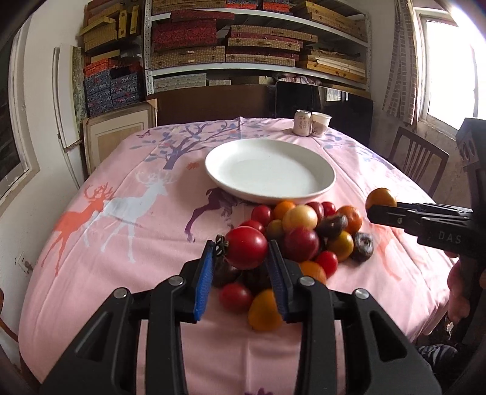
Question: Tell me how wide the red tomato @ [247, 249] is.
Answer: 25 mm

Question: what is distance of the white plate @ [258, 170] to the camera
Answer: 383 mm

